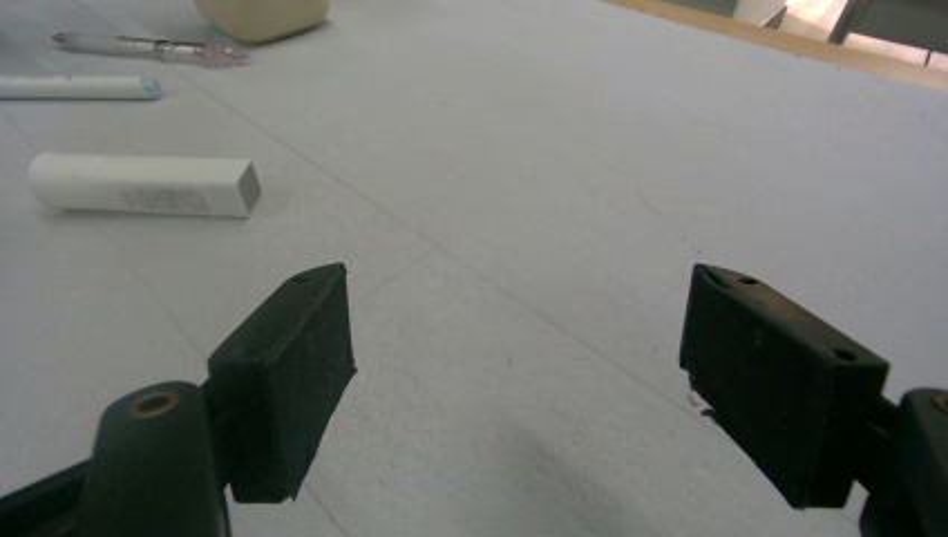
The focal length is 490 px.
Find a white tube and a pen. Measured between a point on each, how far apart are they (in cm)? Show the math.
White tube: pixel (168, 184), depth ≈ 20.1 cm
Pen: pixel (211, 54), depth ≈ 32.1 cm
Offset in the image plane ≈ 11.7 cm
Depth offset = 32.1 - 20.1 = 12.0 cm
Straight-line distance = √(offset in the image plane² + depth offset²) = √(11.7² + 12.0²) = 16.8 cm
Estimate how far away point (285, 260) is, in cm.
19.6
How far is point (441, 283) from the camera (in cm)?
18.7
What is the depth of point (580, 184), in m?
0.230
